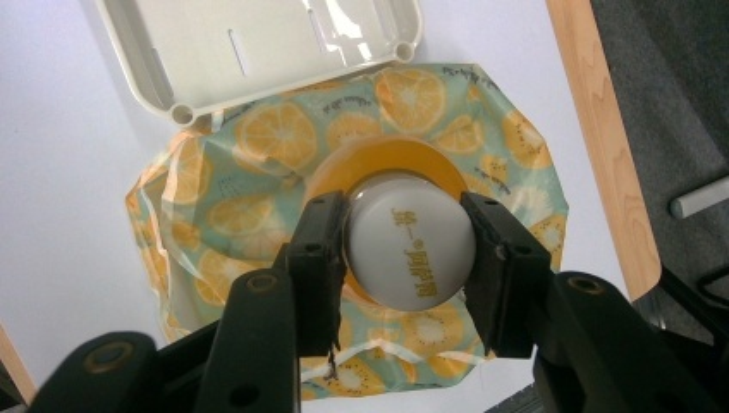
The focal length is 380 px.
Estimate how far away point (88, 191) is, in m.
0.26
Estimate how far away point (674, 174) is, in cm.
120.2
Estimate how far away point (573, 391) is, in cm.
6.7
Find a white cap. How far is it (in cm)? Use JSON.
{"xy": [411, 238], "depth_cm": 9.0}
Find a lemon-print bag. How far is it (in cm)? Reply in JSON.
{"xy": [215, 197], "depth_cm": 24.3}
